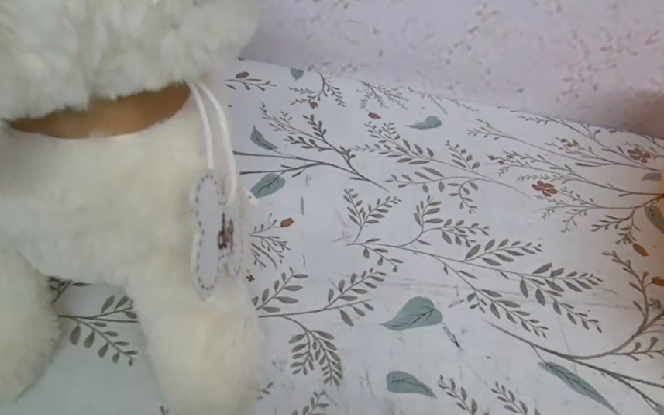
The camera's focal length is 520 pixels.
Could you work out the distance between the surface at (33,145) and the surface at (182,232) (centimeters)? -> Approx. 4.8 centimeters
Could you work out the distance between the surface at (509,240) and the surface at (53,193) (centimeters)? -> Approx. 22.4 centimeters
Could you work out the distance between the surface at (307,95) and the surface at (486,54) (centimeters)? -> Approx. 15.6 centimeters
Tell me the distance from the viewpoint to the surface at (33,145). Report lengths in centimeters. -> Approx. 15.7 centimeters
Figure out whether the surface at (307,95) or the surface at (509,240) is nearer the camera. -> The surface at (509,240)
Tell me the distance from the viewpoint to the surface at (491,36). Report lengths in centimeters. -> Approx. 43.1 centimeters
